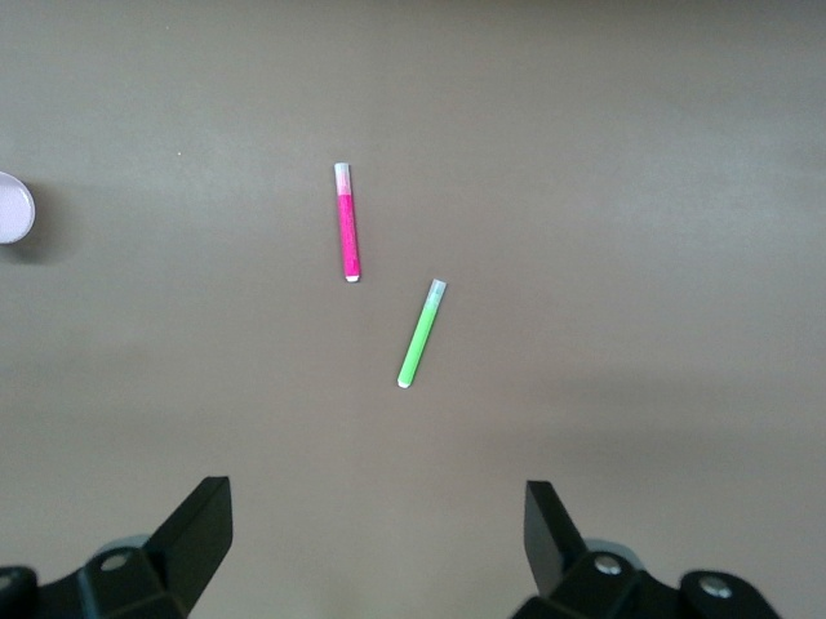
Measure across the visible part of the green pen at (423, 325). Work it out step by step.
Physical size ≈ 13.2 cm
Opposite edges: (402, 387), (439, 281)
Size in pixels = √((439 − 402)² + (387 − 281)²) = 112 px
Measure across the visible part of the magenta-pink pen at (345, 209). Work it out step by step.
Physical size ≈ 13.4 cm
Opposite edges: (342, 162), (352, 282)
Size in pixels = √((352 − 342)² + (282 − 162)²) = 120 px
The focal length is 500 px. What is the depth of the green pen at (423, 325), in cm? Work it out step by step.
Distance = focal length × physical size / size in pixels = 500 × 13.2 / 112 = 58.9 cm
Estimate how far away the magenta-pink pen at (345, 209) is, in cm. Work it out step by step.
Distance = focal length × physical size / size in pixels = 500 × 13.4 / 120 = 55.8 cm
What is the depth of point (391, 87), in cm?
55.4
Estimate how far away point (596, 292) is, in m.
0.58
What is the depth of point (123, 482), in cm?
61.4
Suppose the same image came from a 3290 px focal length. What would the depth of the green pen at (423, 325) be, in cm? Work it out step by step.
Distance = focal length × physical size / size in pixels = 3290 × 13.2 / 112 = 387.8 cm
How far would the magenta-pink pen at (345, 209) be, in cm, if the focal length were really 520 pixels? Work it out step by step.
Distance = focal length × physical size / size in pixels = 520 × 13.4 / 120 = 58.1 cm
